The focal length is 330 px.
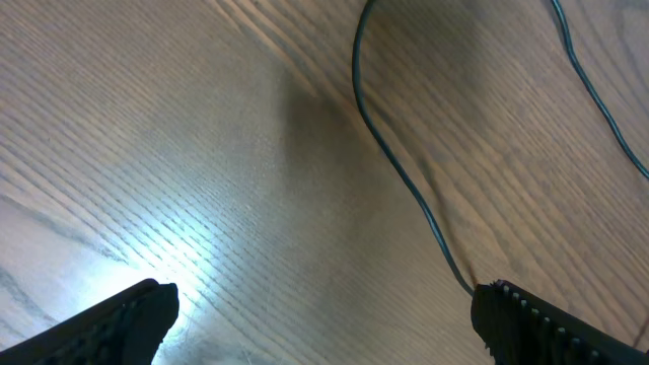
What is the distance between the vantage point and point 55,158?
0.224m

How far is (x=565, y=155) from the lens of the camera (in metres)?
0.297

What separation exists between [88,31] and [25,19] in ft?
0.121

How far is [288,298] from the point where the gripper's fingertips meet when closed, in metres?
0.177

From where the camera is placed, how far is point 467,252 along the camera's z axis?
286mm

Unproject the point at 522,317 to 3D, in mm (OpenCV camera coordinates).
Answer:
(47, 33, 79)

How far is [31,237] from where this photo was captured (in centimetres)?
22.5

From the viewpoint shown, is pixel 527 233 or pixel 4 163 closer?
pixel 4 163

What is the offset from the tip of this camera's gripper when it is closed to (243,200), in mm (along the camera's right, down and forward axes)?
(-62, -21, 154)

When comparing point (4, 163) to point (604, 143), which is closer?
point (4, 163)

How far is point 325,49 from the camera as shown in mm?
252

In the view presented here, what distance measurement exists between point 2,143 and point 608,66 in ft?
1.605

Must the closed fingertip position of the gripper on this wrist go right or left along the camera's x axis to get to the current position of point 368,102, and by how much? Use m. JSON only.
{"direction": "right", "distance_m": 0.034}

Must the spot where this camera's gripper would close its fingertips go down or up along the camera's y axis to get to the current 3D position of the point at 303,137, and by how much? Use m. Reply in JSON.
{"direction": "up", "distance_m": 0.069}

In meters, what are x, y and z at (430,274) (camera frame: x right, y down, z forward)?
(0.088, 0.078, 0.280)

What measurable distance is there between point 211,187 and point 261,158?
0.138ft

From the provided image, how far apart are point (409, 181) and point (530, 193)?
4.63 inches

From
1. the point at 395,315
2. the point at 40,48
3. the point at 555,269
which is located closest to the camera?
the point at 40,48

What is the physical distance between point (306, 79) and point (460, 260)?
0.654 ft

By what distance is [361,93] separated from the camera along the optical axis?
0.260m

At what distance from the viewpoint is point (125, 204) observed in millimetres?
234

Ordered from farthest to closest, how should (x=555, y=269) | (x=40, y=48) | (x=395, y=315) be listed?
(x=555, y=269) > (x=395, y=315) > (x=40, y=48)

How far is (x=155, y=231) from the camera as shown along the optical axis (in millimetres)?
239

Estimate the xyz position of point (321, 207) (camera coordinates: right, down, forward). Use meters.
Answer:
(-0.004, 0.019, 0.260)

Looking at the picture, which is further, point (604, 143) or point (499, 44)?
point (604, 143)

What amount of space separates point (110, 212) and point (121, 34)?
125 millimetres

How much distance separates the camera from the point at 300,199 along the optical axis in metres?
0.256
